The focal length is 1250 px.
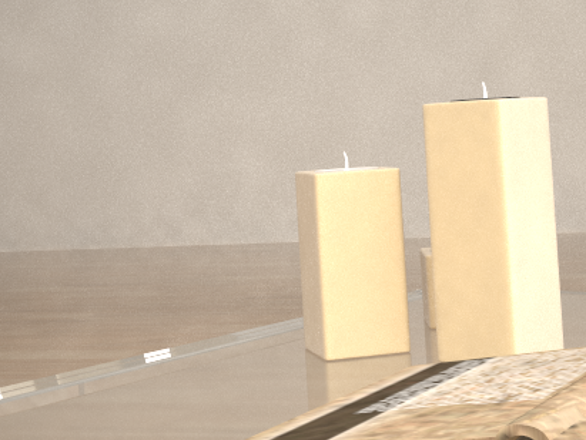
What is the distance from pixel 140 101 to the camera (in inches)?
190

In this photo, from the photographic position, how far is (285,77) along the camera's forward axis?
15.3 feet

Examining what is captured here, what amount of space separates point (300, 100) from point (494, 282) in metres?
3.82

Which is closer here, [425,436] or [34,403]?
[425,436]

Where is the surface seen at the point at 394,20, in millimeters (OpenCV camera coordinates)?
(371, -730, 4512)

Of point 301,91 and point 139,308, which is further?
point 301,91

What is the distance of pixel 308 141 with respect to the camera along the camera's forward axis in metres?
4.64

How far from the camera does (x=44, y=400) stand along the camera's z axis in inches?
33.5

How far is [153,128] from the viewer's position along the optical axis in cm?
482

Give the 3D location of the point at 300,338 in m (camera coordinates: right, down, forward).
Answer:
(0.01, 0.09, 1.03)

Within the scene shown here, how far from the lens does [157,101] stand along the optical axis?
480 centimetres

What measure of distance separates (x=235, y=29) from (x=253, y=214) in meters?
0.70

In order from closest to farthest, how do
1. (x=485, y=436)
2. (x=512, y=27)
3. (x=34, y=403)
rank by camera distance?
(x=485, y=436) < (x=34, y=403) < (x=512, y=27)

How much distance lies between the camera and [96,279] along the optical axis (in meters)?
3.84

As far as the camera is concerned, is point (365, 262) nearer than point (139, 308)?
Yes

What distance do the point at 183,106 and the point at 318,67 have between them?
0.56 meters

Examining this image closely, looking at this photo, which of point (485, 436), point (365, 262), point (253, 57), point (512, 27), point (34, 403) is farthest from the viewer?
point (253, 57)

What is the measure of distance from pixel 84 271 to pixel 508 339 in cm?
336

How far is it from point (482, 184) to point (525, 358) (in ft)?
0.70

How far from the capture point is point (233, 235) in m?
4.76

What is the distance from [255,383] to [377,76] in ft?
12.3

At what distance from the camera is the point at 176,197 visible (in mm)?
4814

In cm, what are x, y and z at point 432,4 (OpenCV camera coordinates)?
(51, -78, 447)
